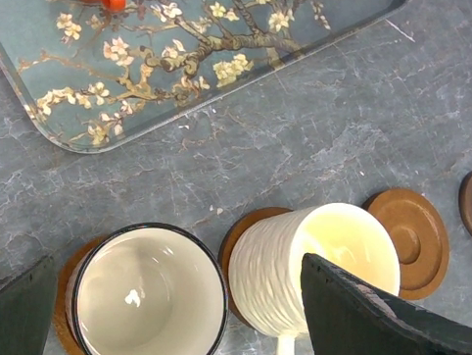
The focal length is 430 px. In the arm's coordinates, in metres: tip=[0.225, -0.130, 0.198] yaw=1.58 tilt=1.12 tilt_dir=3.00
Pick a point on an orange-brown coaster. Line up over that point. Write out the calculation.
Orange-brown coaster: pixel (240, 226)
Where the gripper would land: (107, 284)
Offset right in the image: about 0.110 m
Offset up in the image: about 0.050 m
Image right, in the arm's axes = (cos(yaw), sin(yaw)) = (cos(1.58), sin(1.58)) = (-0.009, 1.000)
Image up, in the arm's axes = (-sin(yaw), cos(yaw)) = (-1.000, -0.009)
Move = offset right * image right + offset up * image up = 0.110 * (-0.009, 1.000) + 0.050 * (-1.000, -0.009) = (-0.051, 0.110) m
Target = tip + move = (0.225, -0.130) + (-0.051, 0.110) = (0.174, -0.020) m
Length of the move = sqrt((-0.051)^2 + 0.110^2) = 0.121 m
Lined up before moving (within 0.02 m)? 0.121 >= 0.02, so no
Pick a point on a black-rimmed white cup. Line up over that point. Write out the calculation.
Black-rimmed white cup: pixel (145, 292)
Where the gripper would land: (107, 284)
Offset right in the image: about 0.029 m
Offset up in the image: about -0.005 m
Image right, in the arm's axes = (cos(yaw), sin(yaw)) = (cos(1.58), sin(1.58)) = (-0.009, 1.000)
Image up, in the arm's axes = (-sin(yaw), cos(yaw)) = (-1.000, -0.009)
Move = offset right * image right + offset up * image up = 0.029 * (-0.009, 1.000) + (-0.005) * (-1.000, -0.009) = (0.005, 0.029) m
Target = tip + move = (0.225, -0.130) + (0.005, 0.029) = (0.230, -0.101) m
Length of the move = sqrt(0.005^2 + 0.029^2) = 0.029 m
Lined up before moving (within 0.02 m)? 0.029 >= 0.02, so no
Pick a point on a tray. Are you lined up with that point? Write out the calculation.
Tray: pixel (110, 72)
Where the gripper would land: (107, 284)
Offset right in the image: about -0.004 m
Offset up in the image: about 0.175 m
Image right, in the arm's axes = (cos(yaw), sin(yaw)) = (cos(1.58), sin(1.58)) = (-0.009, 1.000)
Image up, in the arm's axes = (-sin(yaw), cos(yaw)) = (-1.000, -0.009)
Move = offset right * image right + offset up * image up = -0.004 * (-0.009, 1.000) + 0.175 * (-1.000, -0.009) = (-0.175, -0.006) m
Target = tip + move = (0.225, -0.130) + (-0.175, -0.006) = (0.050, -0.136) m
Length of the move = sqrt((-0.175)^2 + (-0.006)^2) = 0.175 m
Lined up (within 0.02 m)? 0.175 >= 0.02, so no
